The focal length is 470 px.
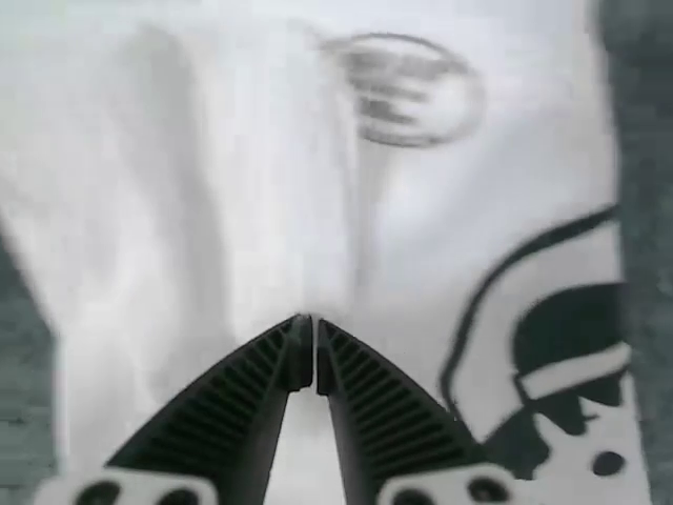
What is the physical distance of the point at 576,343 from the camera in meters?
0.137

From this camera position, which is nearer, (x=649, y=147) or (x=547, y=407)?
(x=649, y=147)

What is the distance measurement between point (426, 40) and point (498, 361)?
3.55 inches

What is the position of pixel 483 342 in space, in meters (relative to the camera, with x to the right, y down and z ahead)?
(0.039, 0.026, 0.137)

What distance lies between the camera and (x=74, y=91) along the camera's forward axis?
109mm

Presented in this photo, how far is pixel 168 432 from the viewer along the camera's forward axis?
0.285 feet

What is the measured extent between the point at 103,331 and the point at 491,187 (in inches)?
4.33

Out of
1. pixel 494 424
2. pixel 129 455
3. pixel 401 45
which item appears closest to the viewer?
pixel 129 455

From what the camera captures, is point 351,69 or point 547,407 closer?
point 351,69

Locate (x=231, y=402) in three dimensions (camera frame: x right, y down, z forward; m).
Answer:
(-0.023, 0.030, 0.096)

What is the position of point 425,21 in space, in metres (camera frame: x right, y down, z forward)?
(0.017, -0.050, 0.102)

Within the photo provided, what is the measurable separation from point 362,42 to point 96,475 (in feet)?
0.314

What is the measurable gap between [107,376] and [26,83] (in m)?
0.079

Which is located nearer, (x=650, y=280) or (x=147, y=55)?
(x=147, y=55)

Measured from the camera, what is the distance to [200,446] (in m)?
0.085

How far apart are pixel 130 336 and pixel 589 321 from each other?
0.418 feet

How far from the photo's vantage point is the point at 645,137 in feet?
0.366

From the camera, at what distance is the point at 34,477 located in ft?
0.515

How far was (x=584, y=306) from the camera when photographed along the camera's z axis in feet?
0.433

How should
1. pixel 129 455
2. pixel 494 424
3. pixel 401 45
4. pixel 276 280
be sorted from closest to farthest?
pixel 129 455 < pixel 401 45 < pixel 276 280 < pixel 494 424

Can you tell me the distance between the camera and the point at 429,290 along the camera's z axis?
4.89 inches

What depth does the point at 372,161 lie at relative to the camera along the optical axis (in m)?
0.113
